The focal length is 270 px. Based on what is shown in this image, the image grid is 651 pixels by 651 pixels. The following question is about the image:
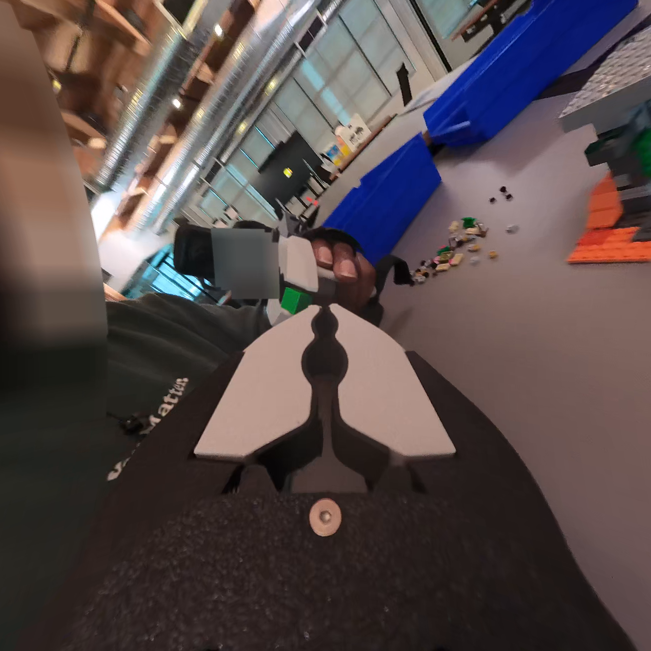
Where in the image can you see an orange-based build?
(606, 243)

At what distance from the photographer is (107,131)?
3.707 m

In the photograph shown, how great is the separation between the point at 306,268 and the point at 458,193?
1.433 ft

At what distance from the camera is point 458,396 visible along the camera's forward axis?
79 mm

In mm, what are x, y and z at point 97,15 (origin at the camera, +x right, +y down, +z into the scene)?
(-2019, -2746, 2422)

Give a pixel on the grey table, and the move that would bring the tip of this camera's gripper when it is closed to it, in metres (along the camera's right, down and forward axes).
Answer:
(493, 352), offset (0.137, 0.031, 0.079)

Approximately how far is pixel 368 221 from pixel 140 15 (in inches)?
185.66

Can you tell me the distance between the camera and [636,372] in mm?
152

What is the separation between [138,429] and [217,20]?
13.715ft

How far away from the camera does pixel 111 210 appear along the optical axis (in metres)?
3.735

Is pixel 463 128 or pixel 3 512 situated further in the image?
pixel 463 128

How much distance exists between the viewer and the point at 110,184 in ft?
11.357

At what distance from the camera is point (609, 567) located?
117 millimetres

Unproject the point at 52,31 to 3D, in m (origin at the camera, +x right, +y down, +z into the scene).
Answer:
(-2.523, -2.717, 2.523)

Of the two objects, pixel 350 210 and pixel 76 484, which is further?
pixel 350 210

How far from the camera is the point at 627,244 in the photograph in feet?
0.647

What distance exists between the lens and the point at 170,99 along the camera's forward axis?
10.335 feet

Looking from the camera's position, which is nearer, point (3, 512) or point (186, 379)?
point (3, 512)

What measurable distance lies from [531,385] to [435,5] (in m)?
7.685
